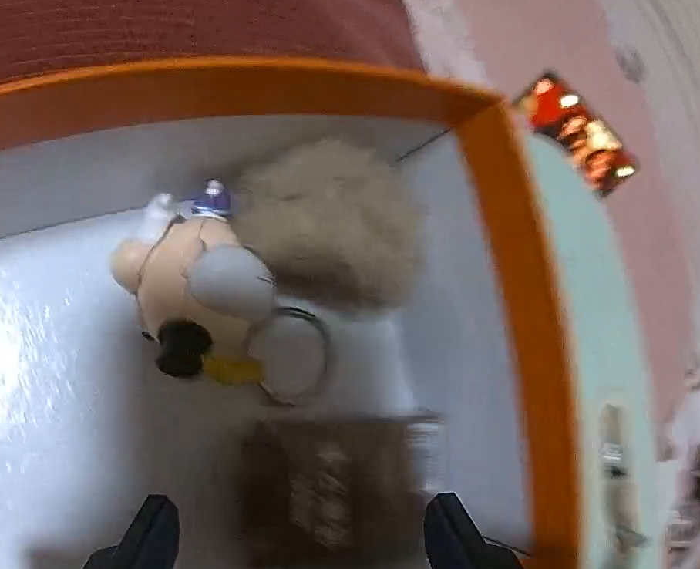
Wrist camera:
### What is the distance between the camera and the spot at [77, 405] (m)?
0.099m

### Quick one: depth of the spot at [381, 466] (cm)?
13.2cm

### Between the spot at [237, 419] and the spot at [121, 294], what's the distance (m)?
0.044m

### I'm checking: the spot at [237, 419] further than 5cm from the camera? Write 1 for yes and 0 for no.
1

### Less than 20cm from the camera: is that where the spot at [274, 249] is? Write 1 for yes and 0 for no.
1

